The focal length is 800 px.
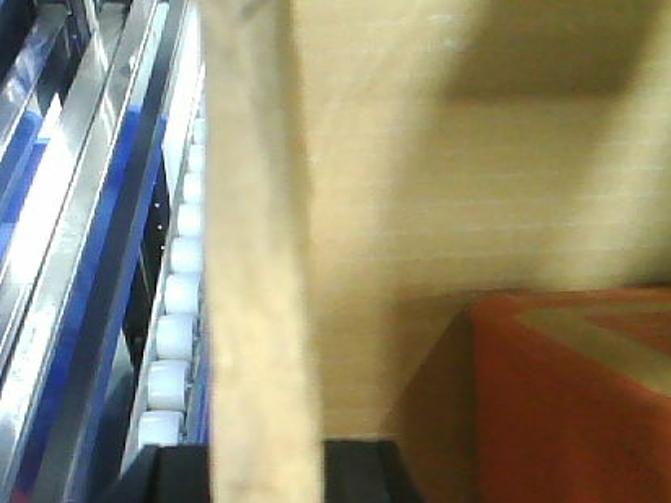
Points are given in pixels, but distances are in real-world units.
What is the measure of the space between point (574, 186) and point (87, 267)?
0.32 metres

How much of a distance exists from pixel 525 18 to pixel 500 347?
103 mm

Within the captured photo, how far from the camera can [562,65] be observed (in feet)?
0.85

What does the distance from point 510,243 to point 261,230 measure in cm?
20.1

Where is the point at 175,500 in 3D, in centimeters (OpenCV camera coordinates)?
(-2.0, 3.1, 9.7)

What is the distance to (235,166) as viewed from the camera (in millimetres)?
72

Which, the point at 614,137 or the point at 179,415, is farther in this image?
the point at 179,415

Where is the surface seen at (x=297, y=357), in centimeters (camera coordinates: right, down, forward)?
(-0.3, 1.0, 7.2)

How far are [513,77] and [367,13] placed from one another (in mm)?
50

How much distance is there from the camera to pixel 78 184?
1.765 feet

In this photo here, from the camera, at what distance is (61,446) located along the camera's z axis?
0.41 meters

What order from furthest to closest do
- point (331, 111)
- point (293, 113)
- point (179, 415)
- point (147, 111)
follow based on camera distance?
point (147, 111)
point (179, 415)
point (331, 111)
point (293, 113)

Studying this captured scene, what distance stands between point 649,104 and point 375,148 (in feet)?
0.28

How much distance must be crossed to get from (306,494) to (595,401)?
14.8 cm

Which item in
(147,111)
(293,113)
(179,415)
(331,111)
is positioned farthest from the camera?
(147,111)

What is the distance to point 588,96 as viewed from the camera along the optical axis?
262 mm

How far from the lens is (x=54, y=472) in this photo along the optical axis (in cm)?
39.8

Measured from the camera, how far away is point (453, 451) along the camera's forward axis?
0.883 ft

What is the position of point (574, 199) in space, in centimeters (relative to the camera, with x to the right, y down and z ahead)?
(7.5, -1.7, 26.5)

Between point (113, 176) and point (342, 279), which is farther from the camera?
point (113, 176)

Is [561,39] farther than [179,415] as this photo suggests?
No

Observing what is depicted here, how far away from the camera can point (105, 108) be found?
62.0 cm

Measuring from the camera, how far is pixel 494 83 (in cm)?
25.9
